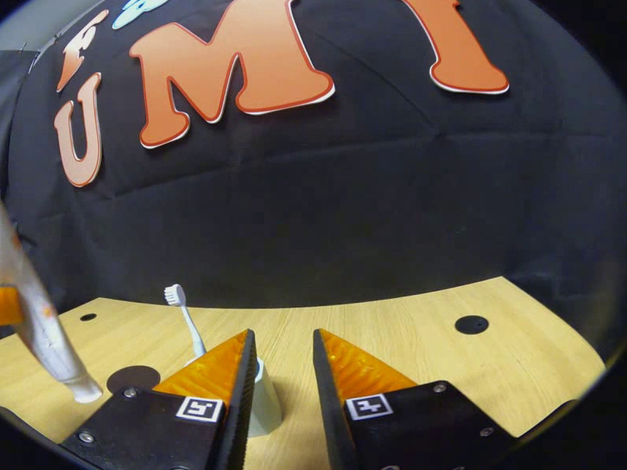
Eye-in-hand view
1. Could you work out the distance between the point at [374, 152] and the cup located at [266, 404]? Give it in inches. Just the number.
14.7
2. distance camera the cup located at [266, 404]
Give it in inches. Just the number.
6.6
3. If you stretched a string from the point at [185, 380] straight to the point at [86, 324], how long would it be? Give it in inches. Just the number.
24.1
